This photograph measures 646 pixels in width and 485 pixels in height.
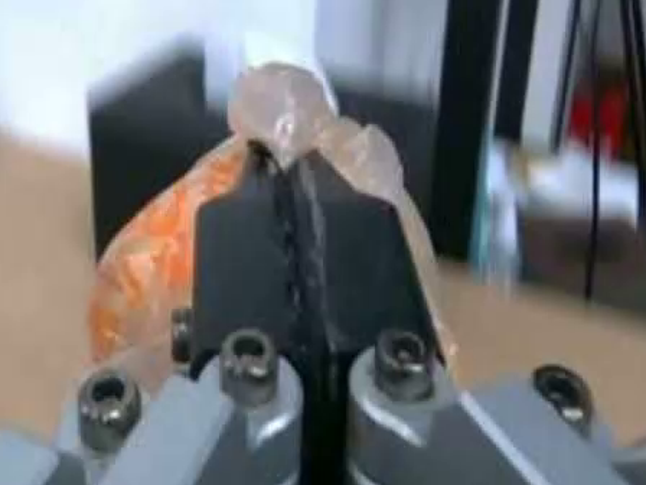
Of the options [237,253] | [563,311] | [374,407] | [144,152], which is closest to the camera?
[374,407]

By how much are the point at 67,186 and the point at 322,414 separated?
0.536 meters

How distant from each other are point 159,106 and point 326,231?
35.5 cm

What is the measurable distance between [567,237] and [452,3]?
0.335 metres

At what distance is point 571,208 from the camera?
0.896 metres

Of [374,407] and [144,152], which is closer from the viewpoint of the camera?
[374,407]

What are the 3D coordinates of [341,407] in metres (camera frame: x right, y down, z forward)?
(0.002, 0.018, 0.107)

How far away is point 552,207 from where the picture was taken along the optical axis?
2.947 ft

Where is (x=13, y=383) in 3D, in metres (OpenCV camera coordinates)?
(-0.184, 0.063, 0.398)

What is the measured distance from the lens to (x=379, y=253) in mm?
124

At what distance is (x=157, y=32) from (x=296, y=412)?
485 millimetres

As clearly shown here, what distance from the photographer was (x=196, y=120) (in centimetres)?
44.6

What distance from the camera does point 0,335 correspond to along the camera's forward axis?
1.410 ft

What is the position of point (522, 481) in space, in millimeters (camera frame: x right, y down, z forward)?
(20, 18, 76)

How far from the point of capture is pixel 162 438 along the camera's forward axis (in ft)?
0.257

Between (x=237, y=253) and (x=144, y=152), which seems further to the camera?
(x=144, y=152)

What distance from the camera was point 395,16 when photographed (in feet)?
2.188

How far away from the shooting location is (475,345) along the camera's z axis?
466 millimetres

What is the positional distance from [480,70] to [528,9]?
518 millimetres

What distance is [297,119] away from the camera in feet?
0.514

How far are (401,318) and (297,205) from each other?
2.8 centimetres

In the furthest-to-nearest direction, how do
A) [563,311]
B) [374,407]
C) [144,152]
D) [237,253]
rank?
[563,311], [144,152], [237,253], [374,407]

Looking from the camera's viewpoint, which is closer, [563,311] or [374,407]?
[374,407]
